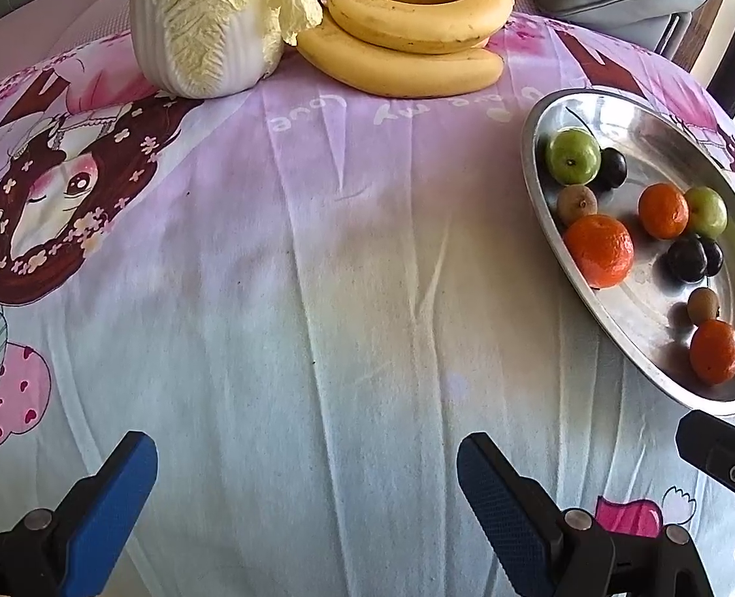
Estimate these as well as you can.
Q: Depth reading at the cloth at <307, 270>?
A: Around 202 mm.
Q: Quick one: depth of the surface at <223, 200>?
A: Around 222 mm.
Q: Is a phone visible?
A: No.
